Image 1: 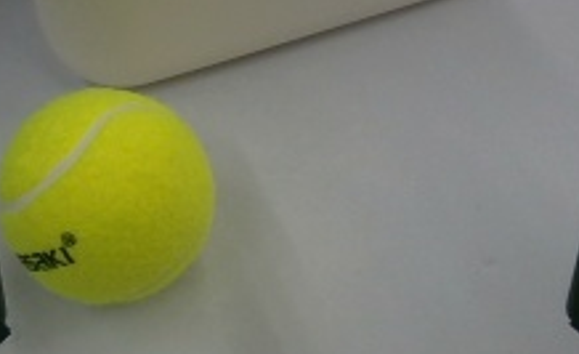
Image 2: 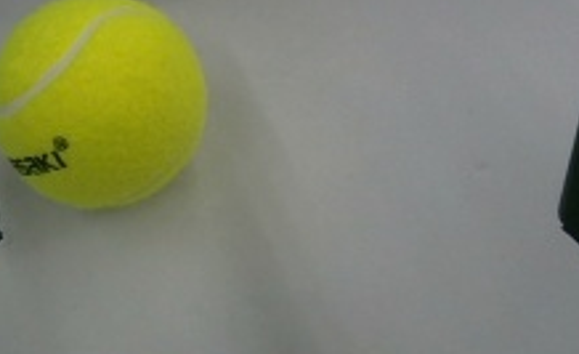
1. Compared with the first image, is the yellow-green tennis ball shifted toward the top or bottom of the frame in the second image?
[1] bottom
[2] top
2
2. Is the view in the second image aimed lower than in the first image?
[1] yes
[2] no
1
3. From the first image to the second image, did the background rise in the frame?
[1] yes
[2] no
1
